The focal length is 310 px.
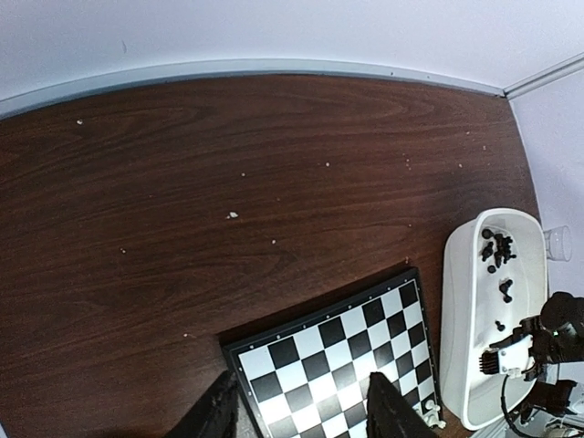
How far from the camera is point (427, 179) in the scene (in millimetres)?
457

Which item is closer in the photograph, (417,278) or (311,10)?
(311,10)

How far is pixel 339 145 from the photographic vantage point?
0.40m

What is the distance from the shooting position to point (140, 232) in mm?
293

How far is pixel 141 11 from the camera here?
8.81 inches

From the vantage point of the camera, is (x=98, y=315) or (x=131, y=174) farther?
(x=131, y=174)

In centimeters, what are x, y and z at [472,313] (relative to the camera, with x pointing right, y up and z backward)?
(23.3, -11.5, -36.1)

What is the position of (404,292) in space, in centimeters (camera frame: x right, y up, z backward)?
(14.2, -8.7, -39.5)

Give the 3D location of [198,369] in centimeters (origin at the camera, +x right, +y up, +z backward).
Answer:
(-11.1, -15.4, -30.0)

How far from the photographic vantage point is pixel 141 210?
29.6 centimetres

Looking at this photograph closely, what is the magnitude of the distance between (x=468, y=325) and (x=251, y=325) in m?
0.29

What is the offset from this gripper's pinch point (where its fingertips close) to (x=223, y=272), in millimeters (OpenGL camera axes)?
(-84, 5, -230)

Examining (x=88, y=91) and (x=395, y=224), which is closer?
(x=88, y=91)

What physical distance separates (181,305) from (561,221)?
88.0 cm

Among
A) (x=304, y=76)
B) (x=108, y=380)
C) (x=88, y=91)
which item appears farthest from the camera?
(x=304, y=76)

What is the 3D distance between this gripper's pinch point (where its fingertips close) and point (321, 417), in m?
0.30

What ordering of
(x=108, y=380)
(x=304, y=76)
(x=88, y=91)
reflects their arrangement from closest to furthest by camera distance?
(x=108, y=380) → (x=88, y=91) → (x=304, y=76)

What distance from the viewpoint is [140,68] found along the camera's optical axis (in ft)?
1.01

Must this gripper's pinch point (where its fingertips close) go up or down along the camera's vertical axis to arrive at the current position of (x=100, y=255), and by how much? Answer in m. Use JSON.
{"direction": "up", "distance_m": 0.025}

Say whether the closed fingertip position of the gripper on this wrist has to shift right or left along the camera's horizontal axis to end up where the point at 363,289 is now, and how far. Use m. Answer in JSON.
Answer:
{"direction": "right", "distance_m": 0.082}

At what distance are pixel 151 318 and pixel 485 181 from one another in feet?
1.99

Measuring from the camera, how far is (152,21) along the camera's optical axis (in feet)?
0.80

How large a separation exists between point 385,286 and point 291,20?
0.35 meters

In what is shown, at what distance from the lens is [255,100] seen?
14.11 inches

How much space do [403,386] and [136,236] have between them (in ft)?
1.30

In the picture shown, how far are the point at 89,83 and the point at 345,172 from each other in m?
0.35

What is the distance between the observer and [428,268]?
43.8 centimetres
